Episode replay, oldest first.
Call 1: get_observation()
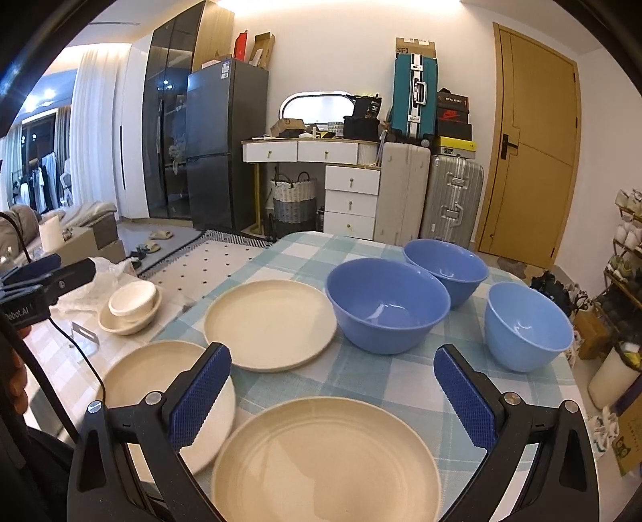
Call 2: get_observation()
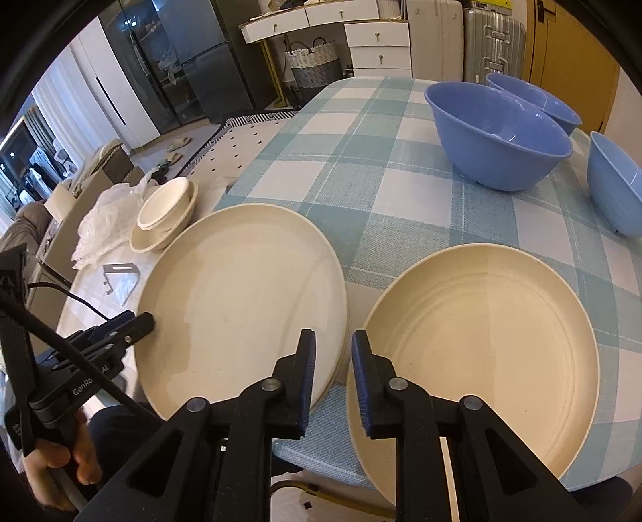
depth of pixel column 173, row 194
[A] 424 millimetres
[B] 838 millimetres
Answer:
[A] 424 millimetres
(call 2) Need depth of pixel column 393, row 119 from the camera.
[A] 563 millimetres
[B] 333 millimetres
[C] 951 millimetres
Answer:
[B] 333 millimetres
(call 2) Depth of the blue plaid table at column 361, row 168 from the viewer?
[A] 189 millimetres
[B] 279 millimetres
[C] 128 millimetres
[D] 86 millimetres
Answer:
[B] 279 millimetres
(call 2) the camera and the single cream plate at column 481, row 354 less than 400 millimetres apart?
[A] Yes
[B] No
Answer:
[A] Yes
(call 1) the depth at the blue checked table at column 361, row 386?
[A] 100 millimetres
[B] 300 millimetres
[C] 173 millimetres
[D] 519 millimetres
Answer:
[B] 300 millimetres
